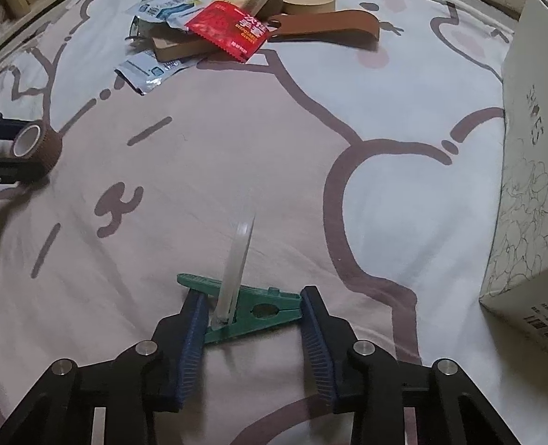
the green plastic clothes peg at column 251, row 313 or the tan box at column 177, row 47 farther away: The tan box
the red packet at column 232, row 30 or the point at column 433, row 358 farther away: The red packet at column 232, row 30
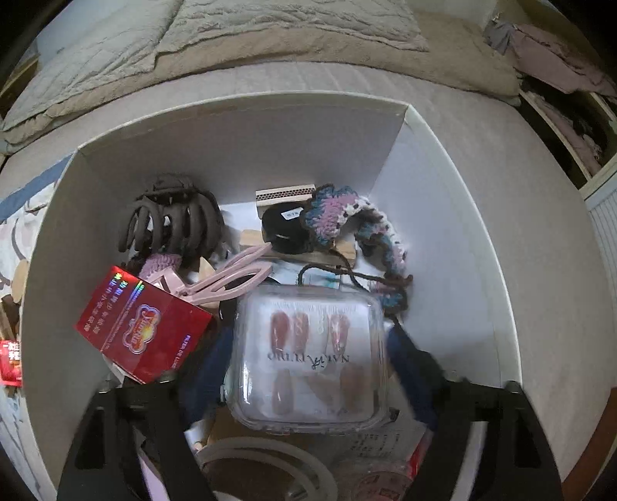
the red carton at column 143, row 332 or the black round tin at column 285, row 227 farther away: The black round tin
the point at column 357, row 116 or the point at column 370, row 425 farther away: The point at column 357, row 116
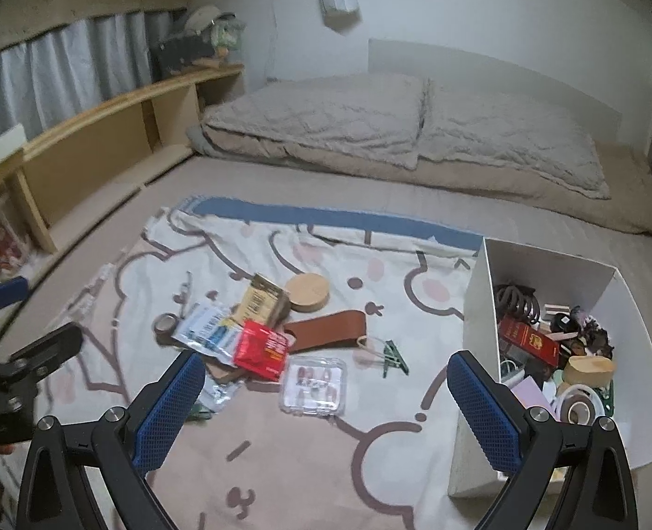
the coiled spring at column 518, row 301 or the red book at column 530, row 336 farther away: The coiled spring
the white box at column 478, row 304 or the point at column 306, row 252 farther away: The point at column 306, row 252
